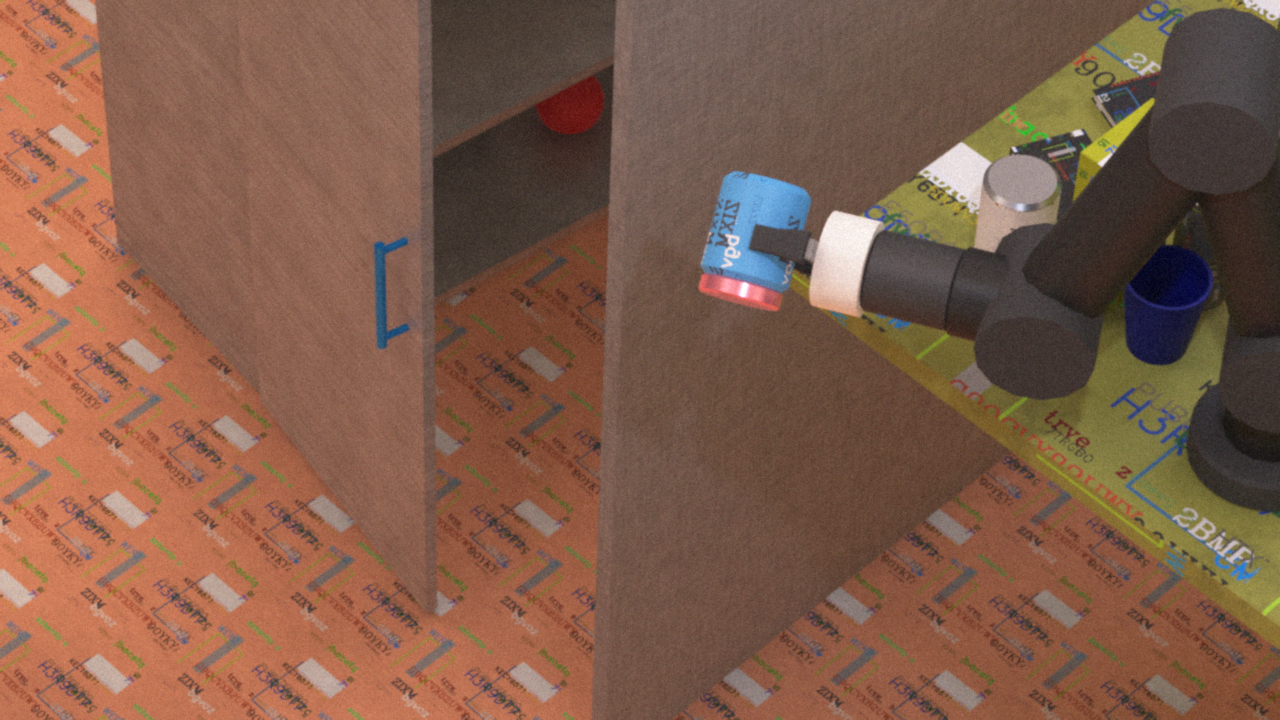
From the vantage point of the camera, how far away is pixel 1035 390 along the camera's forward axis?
11.040ft

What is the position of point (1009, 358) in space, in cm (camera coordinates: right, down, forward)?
(29.4, -0.1, 334.4)

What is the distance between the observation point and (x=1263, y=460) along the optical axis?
3.436m

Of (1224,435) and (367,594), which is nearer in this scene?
(1224,435)

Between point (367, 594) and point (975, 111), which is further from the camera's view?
point (367, 594)

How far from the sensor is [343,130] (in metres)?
4.140

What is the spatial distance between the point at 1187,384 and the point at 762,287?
397 millimetres

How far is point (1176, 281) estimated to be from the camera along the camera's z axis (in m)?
3.550

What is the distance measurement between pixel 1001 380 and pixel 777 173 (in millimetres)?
609

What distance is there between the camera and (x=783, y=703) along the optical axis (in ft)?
14.604

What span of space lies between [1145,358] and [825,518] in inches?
36.62

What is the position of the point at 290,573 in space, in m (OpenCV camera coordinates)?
(-0.379, 0.231, 4.549)

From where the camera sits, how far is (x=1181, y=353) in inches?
139.67

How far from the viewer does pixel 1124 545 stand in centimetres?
461.0

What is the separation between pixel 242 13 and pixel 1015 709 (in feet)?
3.602

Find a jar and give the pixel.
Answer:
[734, 236]

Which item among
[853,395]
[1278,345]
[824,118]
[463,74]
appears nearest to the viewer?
[1278,345]

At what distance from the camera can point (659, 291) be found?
12.735ft
